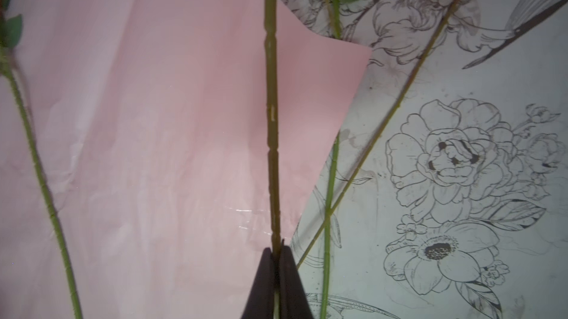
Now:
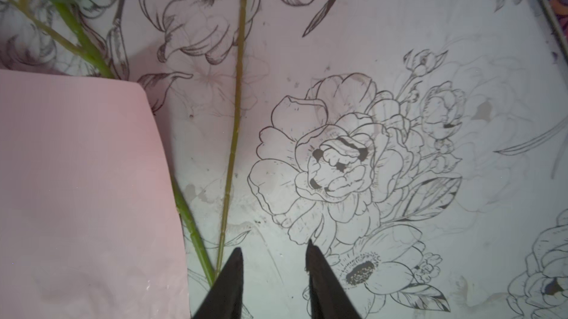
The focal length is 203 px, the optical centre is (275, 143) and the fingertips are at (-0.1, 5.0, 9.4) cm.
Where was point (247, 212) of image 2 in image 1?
[376, 164]
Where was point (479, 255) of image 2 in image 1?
[543, 284]
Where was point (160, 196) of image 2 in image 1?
[329, 129]
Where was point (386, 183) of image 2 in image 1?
[484, 187]
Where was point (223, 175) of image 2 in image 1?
[371, 132]
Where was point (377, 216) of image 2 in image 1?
[468, 210]
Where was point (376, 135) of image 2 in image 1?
[489, 149]
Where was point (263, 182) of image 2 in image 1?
[396, 148]
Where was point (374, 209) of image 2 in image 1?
[467, 203]
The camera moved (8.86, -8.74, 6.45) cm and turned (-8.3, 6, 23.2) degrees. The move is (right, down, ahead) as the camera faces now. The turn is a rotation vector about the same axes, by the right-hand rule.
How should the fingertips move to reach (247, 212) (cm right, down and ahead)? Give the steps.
Same point in image 1: (376, 164)
Lens distortion: small
Corrected for the turn = (376, 164) rotated by (8.3, -6, -23.2) degrees = (346, 99)
Disparity in y = 99 − 212 = -113 px
Pixels from centre = 99 − 143 = -44 px
Depth = (focal length × move down − pixels from centre × move ahead) / disparity = (203 × (-8.74) − (-44) × 6.45) / (-113) = (-1774.22 − (-283.8)) / (-113) = -1490.42 / (-113) = 13.2 cm
Right of the camera ≈ -1.8 cm
Down from the camera ≈ 4.2 cm
Offset = (right, down, depth) − fingertips = (-1.8, 4.2, 13.2) − (-0.1, 5.0, 9.4) = (-1.7, -0.8, 3.8) cm
Between the fingers? no
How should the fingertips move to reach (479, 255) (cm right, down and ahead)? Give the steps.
Same point in image 1: (543, 284)
Lens distortion: small
Corrected for the turn = (543, 284) rotated by (8.3, -6, -23.2) degrees = (504, 140)
Disparity in y = 140 − 255 = -115 px
Pixels from centre = 140 − 143 = -3 px
Depth = (focal length × move down − pixels from centre × move ahead) / disparity = (203 × (-8.74) − (-3) × 6.45) / (-115) = (-1774.22 − (-19.35)) / (-115) = -1754.87 / (-115) = 15.3 cm
Right of the camera ≈ 15.4 cm
Down from the camera ≈ 8.0 cm
Offset = (right, down, depth) − fingertips = (15.4, 8.0, 15.3) − (-0.1, 5.0, 9.4) = (15.5, 3.0, 5.9) cm
Between the fingers? no
